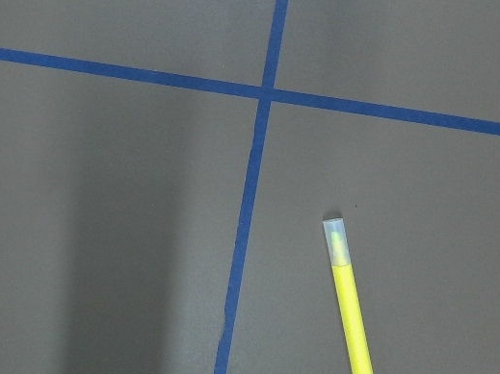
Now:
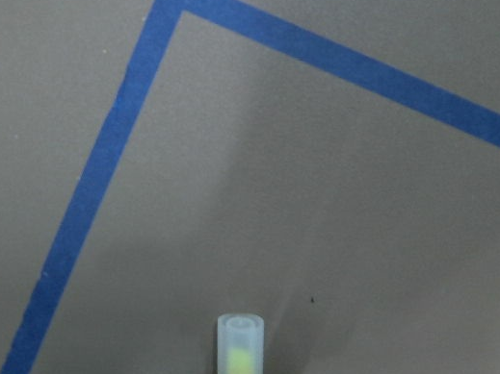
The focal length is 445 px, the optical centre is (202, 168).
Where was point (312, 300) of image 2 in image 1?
[356, 206]
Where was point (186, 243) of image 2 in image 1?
[295, 196]
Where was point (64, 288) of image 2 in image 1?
[248, 228]
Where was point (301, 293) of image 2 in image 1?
[350, 205]
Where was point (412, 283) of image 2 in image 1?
[397, 188]
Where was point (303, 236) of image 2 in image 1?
[345, 180]
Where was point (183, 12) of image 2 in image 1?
[270, 100]
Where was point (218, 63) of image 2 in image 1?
[290, 118]
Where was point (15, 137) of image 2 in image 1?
[213, 169]
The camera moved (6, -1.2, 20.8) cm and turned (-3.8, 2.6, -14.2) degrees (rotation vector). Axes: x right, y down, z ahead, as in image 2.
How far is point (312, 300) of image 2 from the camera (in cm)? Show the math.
Match in image 1: (356, 206)
Lens distortion: small
With the camera's turn undone = (356, 206) rotated by (3.8, -2.6, 14.2) degrees = (323, 210)
Parallax in y = 210 - 300 = -90 px
Pixels from centre = 210 - 168 = 42 px
Depth = (focal length * move down - pixels from centre * move ahead) / parallax = (445 * (-1.2) - 42 * 20.8) / (-90) = (-534 - 873.6) / (-90) = -1407.6 / (-90) = 15.6 cm
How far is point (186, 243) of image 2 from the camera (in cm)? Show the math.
Match in image 1: (295, 196)
Lens distortion: small
With the camera's turn undone = (295, 196) rotated by (3.8, -2.6, 14.2) degrees = (268, 186)
Parallax in x = 268 - 186 = 82 px
Pixels from centre = 268 - 202 = 66 px
Depth = (focal length * move right - pixels from centre * move ahead) / parallax = (445 * 6 - 66 * 20.8) / 82 = (2670 - 1372.8) / 82 = 1297.2 / 82 = 15.8 cm
